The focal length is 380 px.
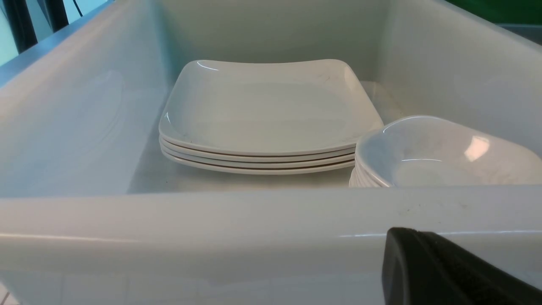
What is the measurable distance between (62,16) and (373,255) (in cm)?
93.0

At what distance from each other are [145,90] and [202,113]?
0.260ft

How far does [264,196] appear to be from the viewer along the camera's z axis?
143mm

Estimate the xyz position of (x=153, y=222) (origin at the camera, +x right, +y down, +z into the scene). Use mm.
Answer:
(-41, 23, 133)

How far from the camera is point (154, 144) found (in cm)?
44.4

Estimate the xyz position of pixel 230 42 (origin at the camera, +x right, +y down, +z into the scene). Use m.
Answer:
(-0.063, -0.170, 0.566)

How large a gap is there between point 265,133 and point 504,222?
29.5 centimetres

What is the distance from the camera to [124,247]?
0.13m

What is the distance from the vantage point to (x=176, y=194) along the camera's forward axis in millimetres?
145

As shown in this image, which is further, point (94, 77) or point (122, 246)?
point (94, 77)

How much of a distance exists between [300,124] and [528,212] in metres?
0.30

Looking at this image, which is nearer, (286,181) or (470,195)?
(470,195)

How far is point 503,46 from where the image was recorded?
337 mm

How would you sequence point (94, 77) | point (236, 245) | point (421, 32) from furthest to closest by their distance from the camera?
1. point (421, 32)
2. point (94, 77)
3. point (236, 245)

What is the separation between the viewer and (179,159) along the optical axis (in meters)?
0.36

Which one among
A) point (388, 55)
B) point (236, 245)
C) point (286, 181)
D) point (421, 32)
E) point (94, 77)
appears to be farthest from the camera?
point (388, 55)

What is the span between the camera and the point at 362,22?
0.56m

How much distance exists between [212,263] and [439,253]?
2.81 inches

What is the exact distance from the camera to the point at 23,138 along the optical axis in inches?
8.78

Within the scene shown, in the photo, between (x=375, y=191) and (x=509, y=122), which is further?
(x=509, y=122)

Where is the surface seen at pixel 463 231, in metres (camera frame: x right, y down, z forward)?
(0.064, 0.025, 0.129)

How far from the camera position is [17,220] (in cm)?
13.4

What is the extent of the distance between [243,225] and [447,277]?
0.218 ft
